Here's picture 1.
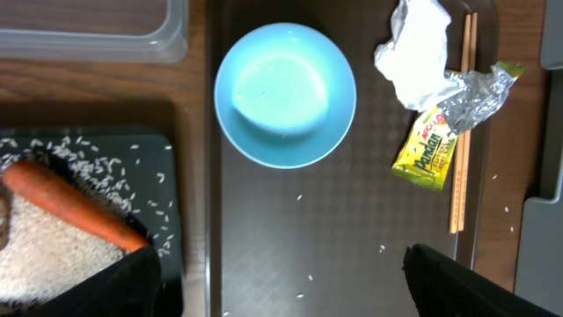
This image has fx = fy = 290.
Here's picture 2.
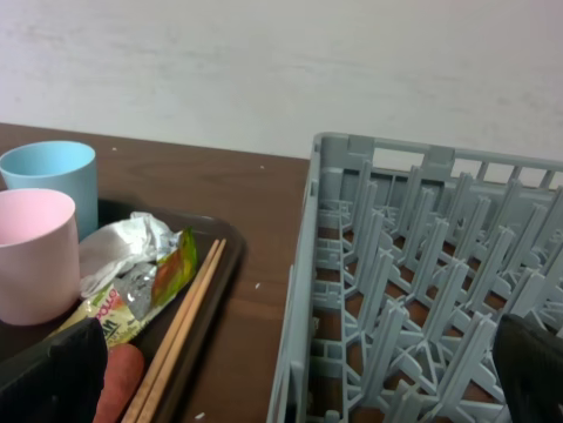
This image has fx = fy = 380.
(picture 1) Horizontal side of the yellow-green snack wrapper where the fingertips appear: left
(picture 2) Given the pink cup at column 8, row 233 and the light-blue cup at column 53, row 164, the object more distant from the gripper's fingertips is the light-blue cup.
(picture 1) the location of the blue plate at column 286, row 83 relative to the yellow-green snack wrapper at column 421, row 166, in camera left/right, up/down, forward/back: 0.145m to the left, 0.081m up and 0.028m back
